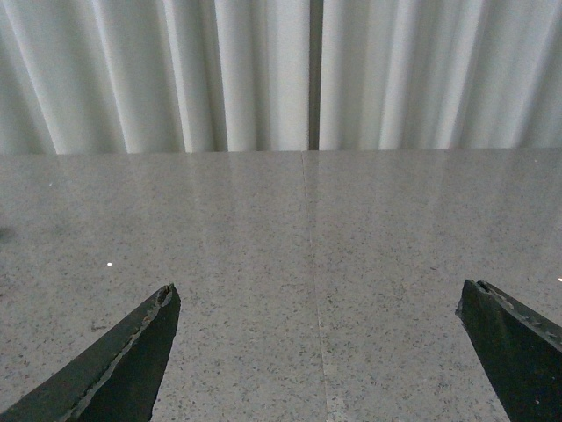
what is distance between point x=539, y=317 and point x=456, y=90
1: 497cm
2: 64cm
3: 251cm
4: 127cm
2
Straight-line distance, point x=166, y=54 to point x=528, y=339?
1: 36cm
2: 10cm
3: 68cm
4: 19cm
3
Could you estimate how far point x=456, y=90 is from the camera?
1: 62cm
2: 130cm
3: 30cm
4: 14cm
1
